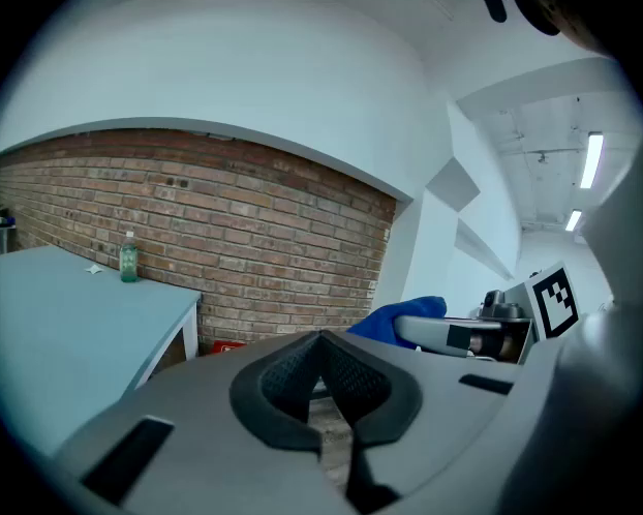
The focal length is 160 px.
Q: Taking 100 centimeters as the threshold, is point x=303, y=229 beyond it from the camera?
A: no
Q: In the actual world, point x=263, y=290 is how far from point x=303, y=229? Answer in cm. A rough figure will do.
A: The distance separating point x=263, y=290 and point x=303, y=229 is roughly 34 centimeters.
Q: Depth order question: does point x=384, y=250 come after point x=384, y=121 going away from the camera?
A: yes
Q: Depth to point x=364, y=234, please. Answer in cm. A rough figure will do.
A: The distance between the camera and point x=364, y=234 comes out to 85 centimeters.
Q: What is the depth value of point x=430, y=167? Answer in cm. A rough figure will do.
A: The z-distance from the camera to point x=430, y=167 is 70 centimeters.
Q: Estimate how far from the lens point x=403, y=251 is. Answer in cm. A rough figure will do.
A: Point x=403, y=251 lies at roughly 80 centimeters from the camera.
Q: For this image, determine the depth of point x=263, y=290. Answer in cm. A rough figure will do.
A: In camera coordinates, point x=263, y=290 has a depth of 70 centimeters.
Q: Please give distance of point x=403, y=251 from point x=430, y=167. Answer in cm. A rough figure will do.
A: Measured in 3D, the distance from point x=403, y=251 to point x=430, y=167 is 51 centimeters.
